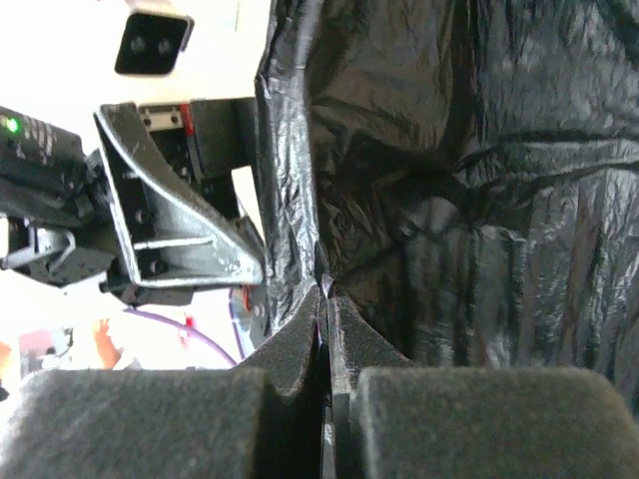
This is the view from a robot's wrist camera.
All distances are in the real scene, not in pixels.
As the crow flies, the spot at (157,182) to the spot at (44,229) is 6.8 in.
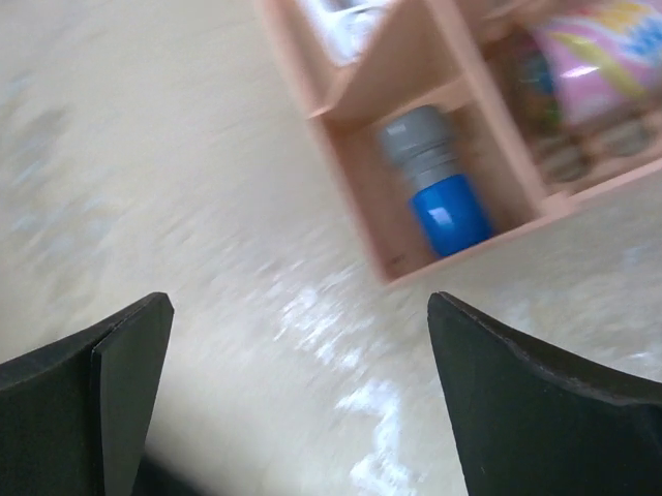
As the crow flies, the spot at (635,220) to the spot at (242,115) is 8.0 in.
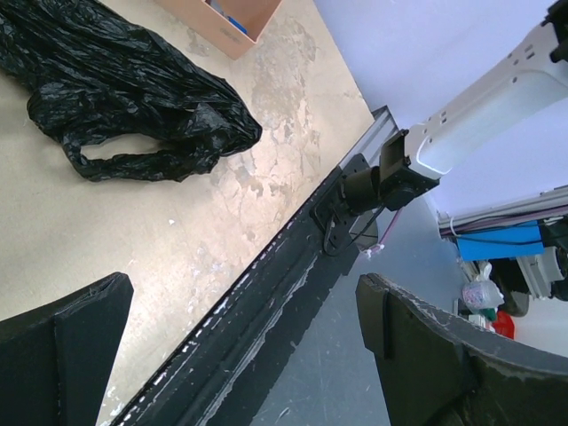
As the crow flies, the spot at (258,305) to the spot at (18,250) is 9.8 in.
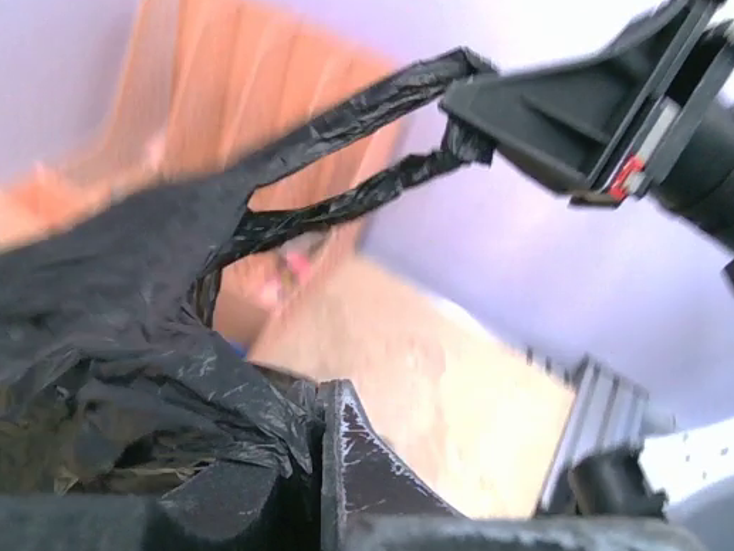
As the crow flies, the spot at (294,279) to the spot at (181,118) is 11.2 in.
